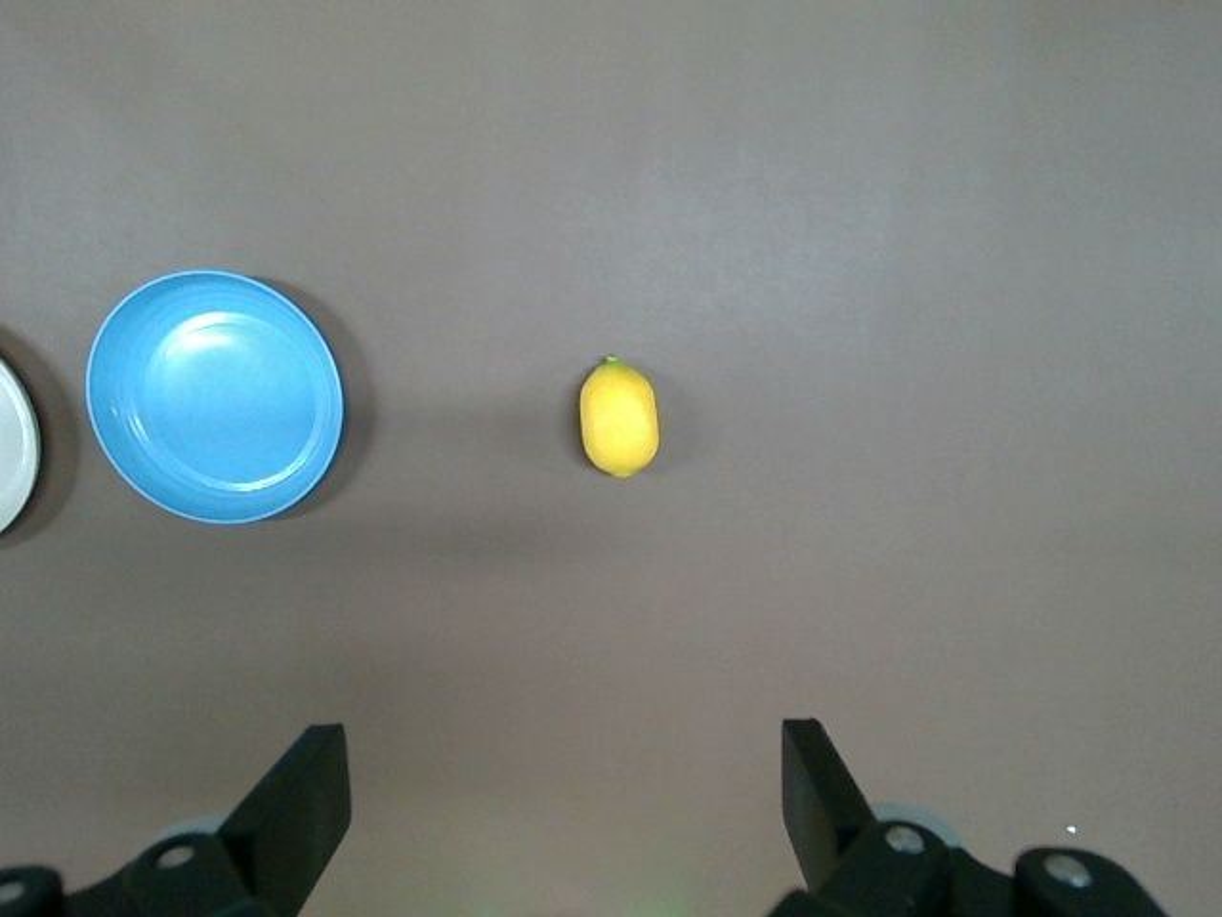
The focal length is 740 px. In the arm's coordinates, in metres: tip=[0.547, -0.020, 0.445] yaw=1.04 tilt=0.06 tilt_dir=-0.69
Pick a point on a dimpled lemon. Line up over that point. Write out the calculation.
Dimpled lemon: at (617, 396)
Going straight down, the gripper lands at: (600, 451)
Gap right in the image ≈ 0.012 m
Gap up in the image ≈ 0.041 m
Image right, in the arm's axes = (cos(yaw), sin(yaw)) = (cos(1.04), sin(1.04)) = (0.506, 0.862)
Image up, in the arm's axes = (-sin(yaw), cos(yaw)) = (-0.862, 0.506)
Move = gap right × image right + gap up × image up = 0.012 × (0.506, 0.862) + 0.041 × (-0.862, 0.506) = (-0.029, 0.031) m
New position = tip + move = (0.547, -0.020) + (-0.029, 0.031) = (0.518, 0.011) m
Distance to move = √((-0.029)² + 0.031²) = 0.042 m
Lined up before the move (within 0.02 m)? 0.042 ≥ 0.02, so no
